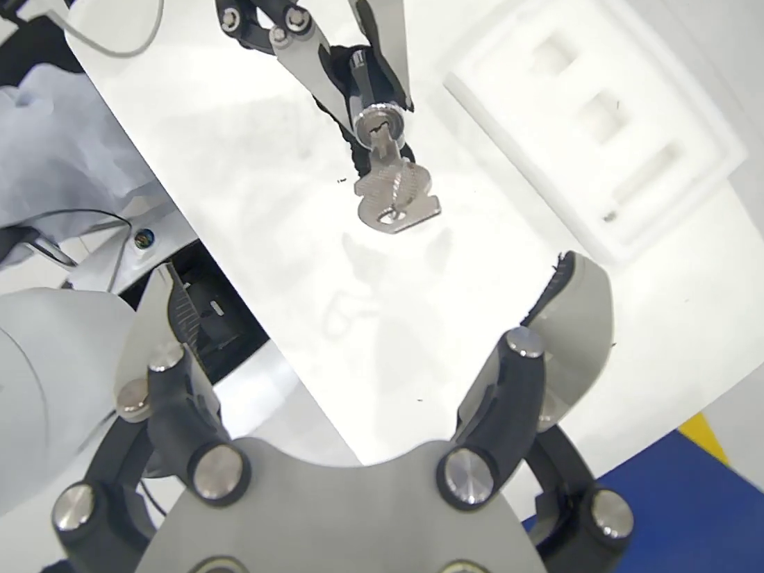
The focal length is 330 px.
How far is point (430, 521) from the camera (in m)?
0.052
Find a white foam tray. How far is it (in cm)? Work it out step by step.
Location: (595, 148)
Edge pixels: (524, 175), (669, 48)
Size in pixels = sqrt((669 - 524)**2 + (175 - 48)**2) = 193 px
Physical size ~ 21.7 cm
Distance = focal length * physical size / size in pixels = 330 * 21.7 / 193 = 37.1 cm
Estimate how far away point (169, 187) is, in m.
0.468
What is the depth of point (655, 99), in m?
0.360
